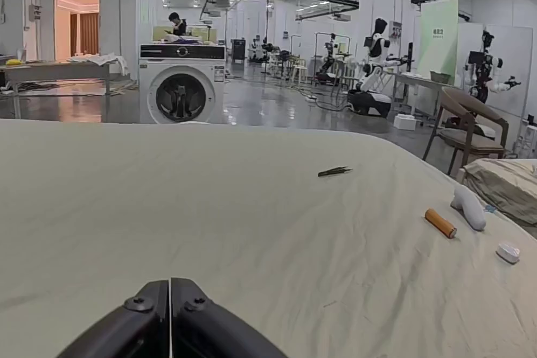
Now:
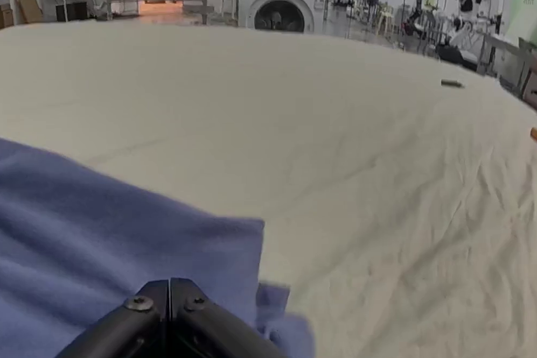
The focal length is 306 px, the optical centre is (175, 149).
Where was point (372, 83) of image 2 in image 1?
[224, 203]
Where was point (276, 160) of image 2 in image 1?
[53, 349]
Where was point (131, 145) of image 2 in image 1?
out of view
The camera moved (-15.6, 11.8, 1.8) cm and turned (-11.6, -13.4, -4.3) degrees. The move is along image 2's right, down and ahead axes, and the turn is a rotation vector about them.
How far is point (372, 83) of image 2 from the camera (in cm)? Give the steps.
Match in image 1: (224, 203)
Lens distortion: too large to triangulate
Depth by eye: about 46.5 cm
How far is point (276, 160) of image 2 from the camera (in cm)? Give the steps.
Match in image 1: (53, 349)
Lens distortion: too large to triangulate
Depth by eye: about 26.8 cm
